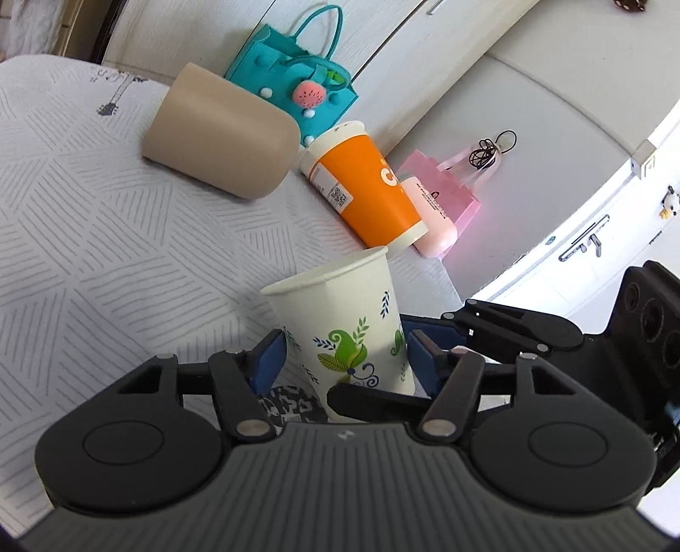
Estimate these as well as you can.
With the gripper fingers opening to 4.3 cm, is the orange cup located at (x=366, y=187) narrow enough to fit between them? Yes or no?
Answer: No
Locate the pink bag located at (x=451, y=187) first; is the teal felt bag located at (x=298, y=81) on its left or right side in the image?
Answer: left
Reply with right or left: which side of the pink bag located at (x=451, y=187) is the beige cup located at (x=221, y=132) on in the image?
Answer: left
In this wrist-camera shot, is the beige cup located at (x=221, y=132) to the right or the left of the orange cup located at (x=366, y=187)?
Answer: left
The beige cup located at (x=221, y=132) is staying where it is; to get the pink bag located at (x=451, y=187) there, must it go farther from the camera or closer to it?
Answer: closer
